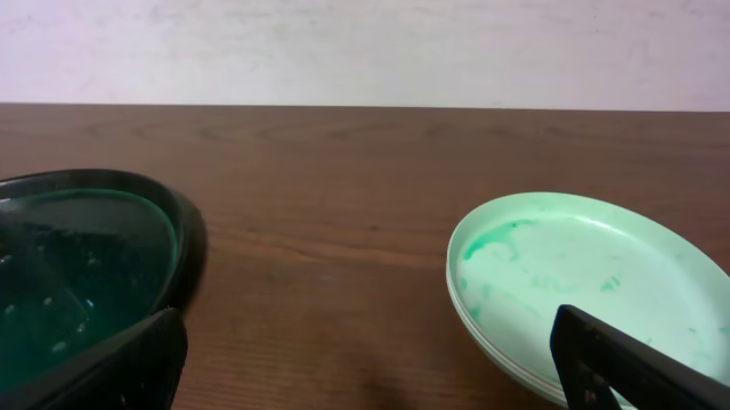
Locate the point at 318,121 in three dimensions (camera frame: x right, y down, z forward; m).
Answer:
(-0.064, -0.124, 0.556)

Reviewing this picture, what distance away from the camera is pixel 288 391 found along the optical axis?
231mm

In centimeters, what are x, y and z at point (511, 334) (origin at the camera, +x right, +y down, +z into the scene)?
(10.0, 8.7, 24.5)

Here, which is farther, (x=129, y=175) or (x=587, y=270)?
(x=129, y=175)

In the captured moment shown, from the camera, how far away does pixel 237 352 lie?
254 millimetres

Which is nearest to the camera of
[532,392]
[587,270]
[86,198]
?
[532,392]

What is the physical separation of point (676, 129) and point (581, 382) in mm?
572

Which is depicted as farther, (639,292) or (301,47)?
(301,47)

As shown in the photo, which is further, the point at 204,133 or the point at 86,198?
the point at 204,133

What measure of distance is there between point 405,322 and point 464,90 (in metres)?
0.412

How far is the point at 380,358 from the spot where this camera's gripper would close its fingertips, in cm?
16.7

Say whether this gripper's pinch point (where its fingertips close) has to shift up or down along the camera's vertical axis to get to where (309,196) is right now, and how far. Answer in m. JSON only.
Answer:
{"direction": "up", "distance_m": 0.042}

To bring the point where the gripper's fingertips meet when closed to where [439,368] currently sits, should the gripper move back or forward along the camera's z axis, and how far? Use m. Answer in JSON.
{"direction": "forward", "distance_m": 0.144}

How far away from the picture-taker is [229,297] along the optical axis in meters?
0.293

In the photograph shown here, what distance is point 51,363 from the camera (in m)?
0.248

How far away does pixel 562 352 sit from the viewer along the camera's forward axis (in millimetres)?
90

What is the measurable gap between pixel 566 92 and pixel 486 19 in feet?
0.539

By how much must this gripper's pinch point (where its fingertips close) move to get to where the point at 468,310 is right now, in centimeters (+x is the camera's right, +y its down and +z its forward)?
(7.5, 4.0, 16.4)

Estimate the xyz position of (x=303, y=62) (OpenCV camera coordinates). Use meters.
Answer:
(-0.089, -0.218, 0.567)

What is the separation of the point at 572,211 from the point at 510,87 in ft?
0.967

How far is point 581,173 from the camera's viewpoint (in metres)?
0.415

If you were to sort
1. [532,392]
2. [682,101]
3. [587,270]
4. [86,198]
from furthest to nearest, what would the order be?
[682,101] > [86,198] > [587,270] > [532,392]

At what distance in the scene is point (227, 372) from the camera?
0.242m

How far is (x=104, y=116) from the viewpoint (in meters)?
0.607

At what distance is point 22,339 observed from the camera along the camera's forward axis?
0.263m

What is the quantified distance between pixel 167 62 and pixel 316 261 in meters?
0.482

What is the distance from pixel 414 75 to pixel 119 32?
1.547ft
